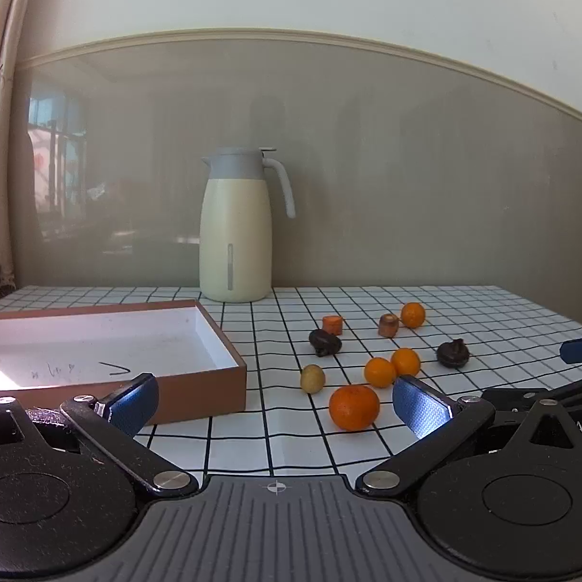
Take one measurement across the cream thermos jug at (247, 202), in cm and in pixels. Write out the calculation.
Physical size ≈ 26.4 cm
Edge pixels: (246, 301), (248, 148)
Size in pixels = √((248 − 246)² + (301 − 148)²) = 153 px
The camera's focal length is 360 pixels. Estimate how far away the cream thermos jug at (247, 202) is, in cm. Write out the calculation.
Distance from the camera = focal length × physical size ÷ size in pixels = 360 × 26.4 ÷ 153 = 62.1 cm
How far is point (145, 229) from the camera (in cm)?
71.2
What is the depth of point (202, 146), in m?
0.683
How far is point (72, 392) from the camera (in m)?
0.240
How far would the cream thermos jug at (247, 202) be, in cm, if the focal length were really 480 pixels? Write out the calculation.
Distance from the camera = focal length × physical size ÷ size in pixels = 480 × 26.4 ÷ 153 = 82.8 cm
